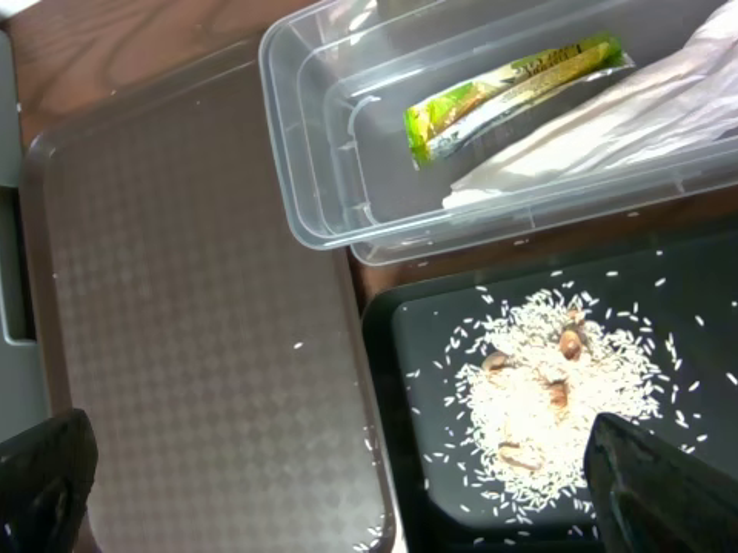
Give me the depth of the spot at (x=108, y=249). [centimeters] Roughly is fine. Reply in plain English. The z-distance from the camera to the spot at (x=108, y=249) is 42 cm.
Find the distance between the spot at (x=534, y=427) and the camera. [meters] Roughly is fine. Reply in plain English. The spot at (x=534, y=427) has a depth from the camera of 0.32 m.
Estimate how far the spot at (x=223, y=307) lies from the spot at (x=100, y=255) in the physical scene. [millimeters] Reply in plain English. The distance from the spot at (x=100, y=255) to the spot at (x=223, y=307) is 134 mm.
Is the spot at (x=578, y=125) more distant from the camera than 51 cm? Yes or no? No
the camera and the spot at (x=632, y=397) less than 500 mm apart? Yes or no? Yes
